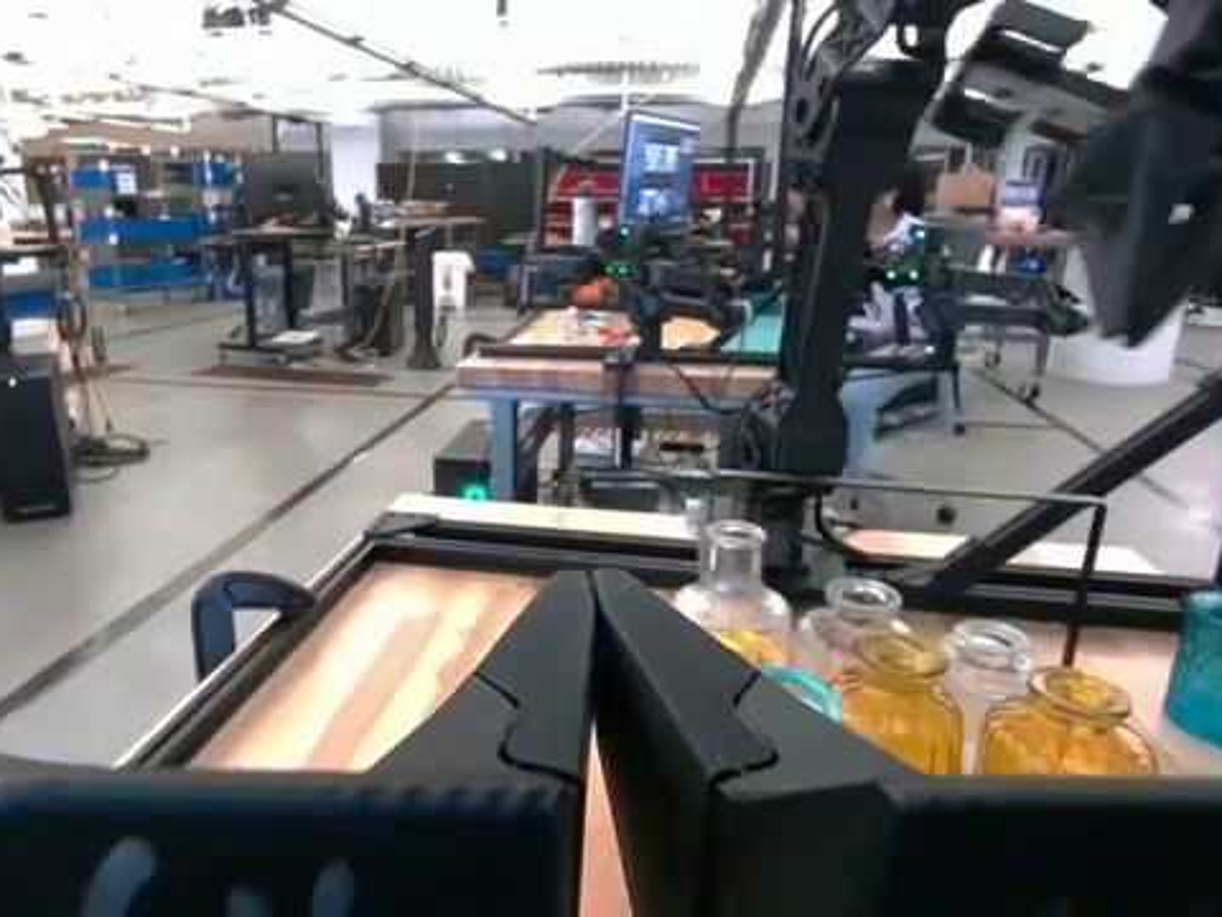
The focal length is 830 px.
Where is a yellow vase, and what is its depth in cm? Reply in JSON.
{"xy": [899, 704], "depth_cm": 33.0}
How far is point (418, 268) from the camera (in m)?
5.49
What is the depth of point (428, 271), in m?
5.46
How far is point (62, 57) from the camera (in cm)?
507.0
